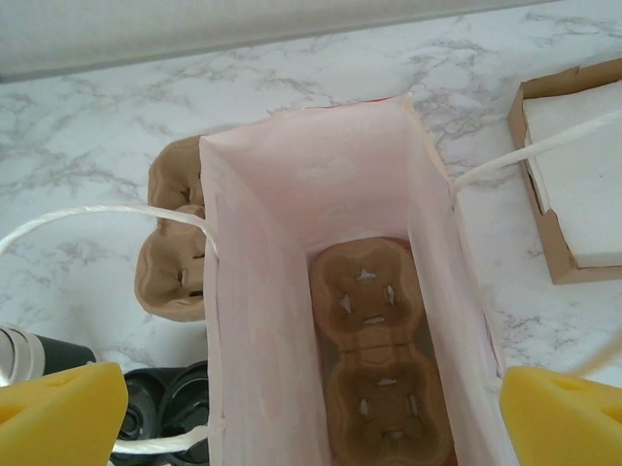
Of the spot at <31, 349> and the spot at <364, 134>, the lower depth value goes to the spot at <364, 134>.
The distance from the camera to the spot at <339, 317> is 0.396 m.
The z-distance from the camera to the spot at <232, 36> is 0.609 m.
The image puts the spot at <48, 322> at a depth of 0.511 m.
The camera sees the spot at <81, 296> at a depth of 0.513 m.
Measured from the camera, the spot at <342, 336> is 0.373 m away.
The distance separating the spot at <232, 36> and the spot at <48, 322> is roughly 0.504 m.
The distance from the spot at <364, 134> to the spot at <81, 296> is 0.474 m.
